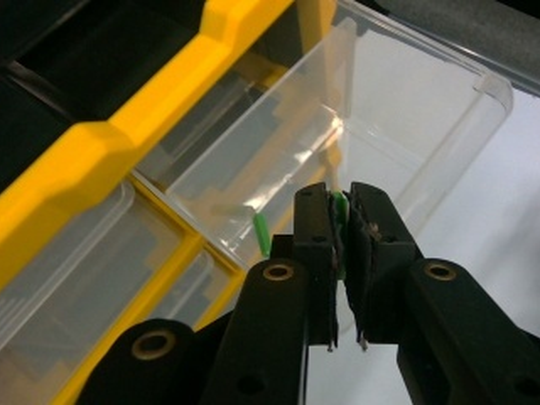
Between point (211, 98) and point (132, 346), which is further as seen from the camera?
point (211, 98)

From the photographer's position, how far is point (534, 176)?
40.7 centimetres

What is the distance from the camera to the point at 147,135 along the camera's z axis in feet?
0.446

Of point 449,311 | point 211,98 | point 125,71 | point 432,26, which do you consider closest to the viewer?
point 449,311

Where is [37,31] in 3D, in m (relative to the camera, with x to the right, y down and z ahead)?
(-0.094, -0.070, 0.158)

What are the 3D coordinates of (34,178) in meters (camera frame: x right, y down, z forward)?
(-0.075, -0.008, 0.124)

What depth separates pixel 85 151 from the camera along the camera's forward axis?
0.124 m

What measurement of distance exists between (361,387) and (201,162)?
1.022 ft

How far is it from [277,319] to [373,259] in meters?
0.028

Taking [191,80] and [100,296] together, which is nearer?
[191,80]

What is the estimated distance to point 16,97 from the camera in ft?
0.459

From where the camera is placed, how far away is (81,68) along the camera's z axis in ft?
0.512

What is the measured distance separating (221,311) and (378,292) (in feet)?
0.780

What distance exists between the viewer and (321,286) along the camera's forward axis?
0.079 m

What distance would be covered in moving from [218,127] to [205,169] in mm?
104

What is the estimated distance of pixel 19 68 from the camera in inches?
6.16

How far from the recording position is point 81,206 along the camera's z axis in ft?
0.429
